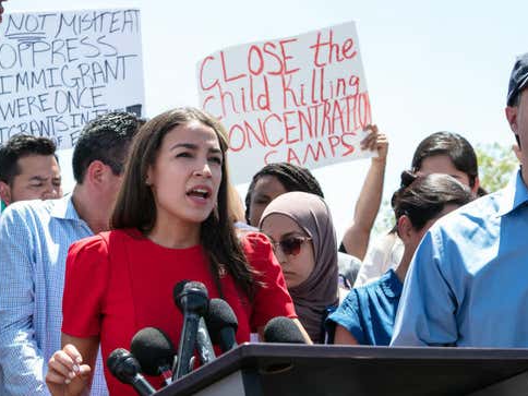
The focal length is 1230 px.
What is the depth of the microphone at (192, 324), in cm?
291.6
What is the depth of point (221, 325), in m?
3.15
